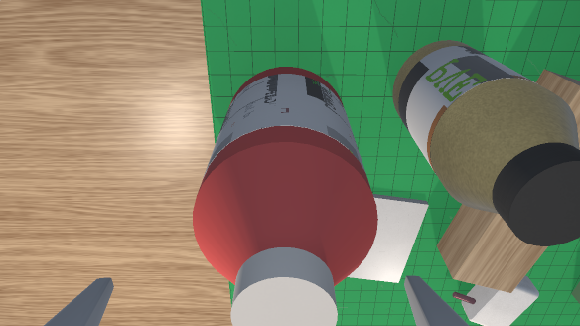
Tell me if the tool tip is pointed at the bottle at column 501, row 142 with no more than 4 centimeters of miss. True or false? false
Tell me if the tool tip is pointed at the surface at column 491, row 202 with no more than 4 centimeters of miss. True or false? false
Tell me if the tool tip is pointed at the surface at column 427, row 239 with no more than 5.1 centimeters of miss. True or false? false
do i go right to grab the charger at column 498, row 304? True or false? true
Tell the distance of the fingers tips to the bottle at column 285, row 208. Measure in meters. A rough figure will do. about 0.03 meters
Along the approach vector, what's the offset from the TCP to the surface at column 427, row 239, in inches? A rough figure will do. about 5 inches
